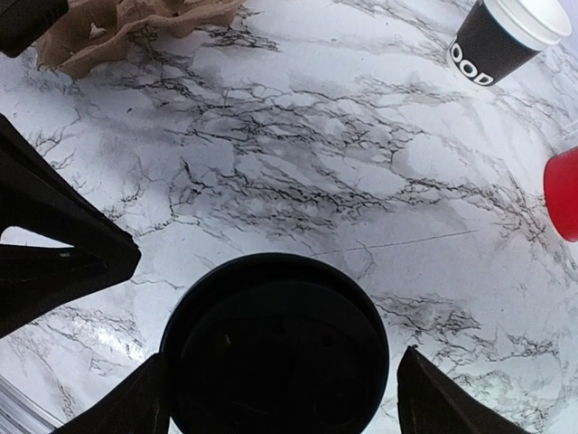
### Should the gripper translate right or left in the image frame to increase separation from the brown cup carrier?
Right

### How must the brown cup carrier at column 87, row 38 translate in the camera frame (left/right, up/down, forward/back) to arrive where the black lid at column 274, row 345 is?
0.198 m right, 0.222 m down and 0.151 m back

